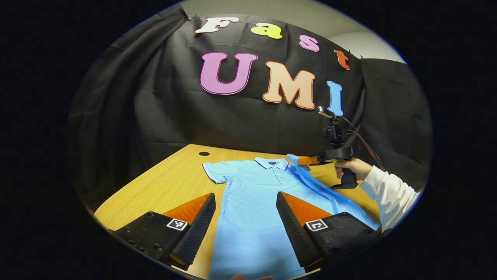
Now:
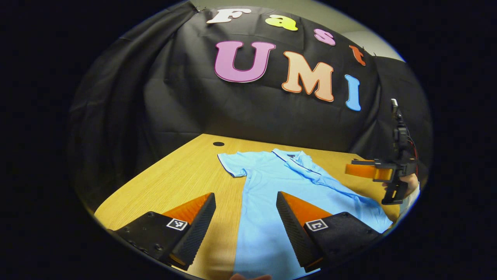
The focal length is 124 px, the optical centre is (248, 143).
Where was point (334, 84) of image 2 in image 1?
[315, 92]
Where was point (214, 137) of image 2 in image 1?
[200, 147]
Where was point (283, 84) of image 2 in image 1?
[264, 95]
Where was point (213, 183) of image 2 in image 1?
[197, 189]
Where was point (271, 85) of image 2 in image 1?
[253, 96]
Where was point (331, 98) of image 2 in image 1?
[311, 106]
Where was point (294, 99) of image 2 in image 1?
[275, 109]
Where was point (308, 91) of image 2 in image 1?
[288, 101]
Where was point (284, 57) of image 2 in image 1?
[266, 67]
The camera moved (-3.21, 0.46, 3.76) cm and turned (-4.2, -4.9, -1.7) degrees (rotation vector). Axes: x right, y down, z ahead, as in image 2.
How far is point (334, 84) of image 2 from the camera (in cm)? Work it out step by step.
In image 1: (315, 92)
Lens distortion: too large to triangulate
Depth ≈ 53.6 cm
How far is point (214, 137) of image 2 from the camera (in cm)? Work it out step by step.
In image 1: (200, 147)
Lens distortion: small
Without the rotation = (200, 147) rotated by (4.2, 4.9, 1.7) degrees = (212, 137)
Shift in x = 212 - 214 = -2 px, too small to triangulate
Depth ≈ 64.9 cm
